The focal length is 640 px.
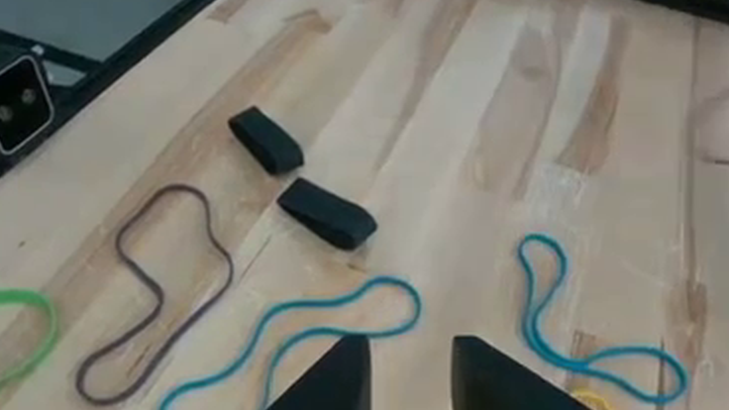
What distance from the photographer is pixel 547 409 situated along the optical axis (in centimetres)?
7.5

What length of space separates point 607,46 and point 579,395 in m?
0.343

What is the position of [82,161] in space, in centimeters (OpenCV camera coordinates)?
(-16.2, -2.5, 37.3)

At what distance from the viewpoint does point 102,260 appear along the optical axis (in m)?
0.323

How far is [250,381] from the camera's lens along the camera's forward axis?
0.930 ft

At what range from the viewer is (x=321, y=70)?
47.0 centimetres

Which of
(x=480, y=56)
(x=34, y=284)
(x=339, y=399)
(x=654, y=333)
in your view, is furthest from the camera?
(x=480, y=56)

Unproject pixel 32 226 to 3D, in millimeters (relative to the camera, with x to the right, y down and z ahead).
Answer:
(-172, 12, 334)

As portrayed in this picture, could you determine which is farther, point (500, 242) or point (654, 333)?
point (500, 242)

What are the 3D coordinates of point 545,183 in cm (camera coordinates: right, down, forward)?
(11.3, -1.3, 40.7)

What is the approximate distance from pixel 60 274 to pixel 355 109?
213 mm

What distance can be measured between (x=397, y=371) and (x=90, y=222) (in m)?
0.179

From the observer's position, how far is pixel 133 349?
288mm

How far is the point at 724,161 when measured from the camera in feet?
1.460

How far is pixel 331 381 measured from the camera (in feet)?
0.276

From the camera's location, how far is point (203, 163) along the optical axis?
384 millimetres

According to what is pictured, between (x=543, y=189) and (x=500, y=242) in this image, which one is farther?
(x=543, y=189)

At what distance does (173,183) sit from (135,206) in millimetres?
27

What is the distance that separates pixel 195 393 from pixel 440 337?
118mm

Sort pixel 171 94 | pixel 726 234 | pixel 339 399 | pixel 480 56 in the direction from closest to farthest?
pixel 339 399, pixel 726 234, pixel 171 94, pixel 480 56

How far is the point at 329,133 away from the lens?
41.8cm

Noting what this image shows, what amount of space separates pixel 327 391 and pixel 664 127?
45.1 centimetres
